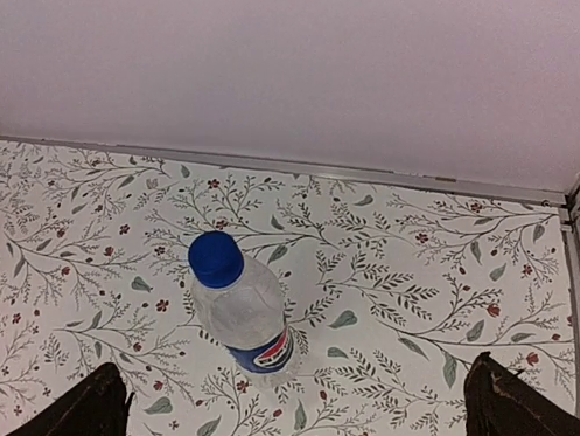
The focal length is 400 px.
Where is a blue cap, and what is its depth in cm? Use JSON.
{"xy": [216, 261], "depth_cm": 21.6}
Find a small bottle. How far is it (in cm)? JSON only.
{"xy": [237, 296], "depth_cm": 23.4}
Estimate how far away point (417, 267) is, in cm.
45.0
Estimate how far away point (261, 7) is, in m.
0.416
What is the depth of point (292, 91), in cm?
49.8
